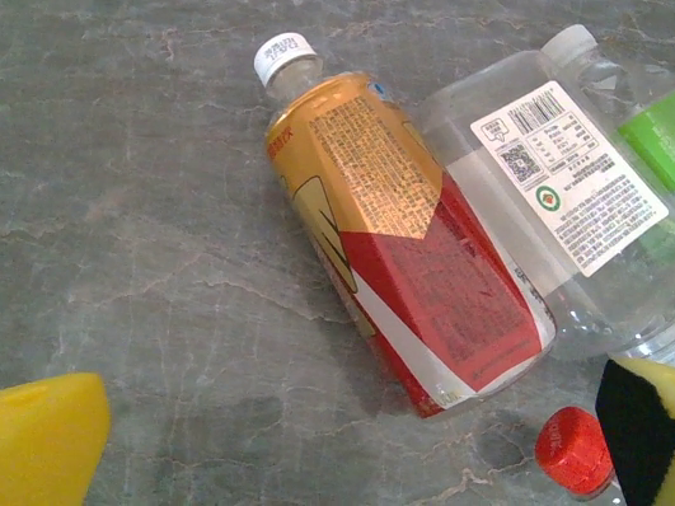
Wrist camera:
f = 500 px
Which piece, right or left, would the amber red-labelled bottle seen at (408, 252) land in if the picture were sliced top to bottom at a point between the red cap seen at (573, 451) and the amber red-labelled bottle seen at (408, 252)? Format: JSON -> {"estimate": "left"}
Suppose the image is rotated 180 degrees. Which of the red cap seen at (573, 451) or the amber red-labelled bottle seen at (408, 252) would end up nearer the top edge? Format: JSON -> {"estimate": "the red cap"}
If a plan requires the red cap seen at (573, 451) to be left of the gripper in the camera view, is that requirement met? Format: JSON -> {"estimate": "no"}
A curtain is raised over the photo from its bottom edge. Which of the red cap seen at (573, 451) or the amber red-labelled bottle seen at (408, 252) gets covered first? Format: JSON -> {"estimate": "the red cap"}
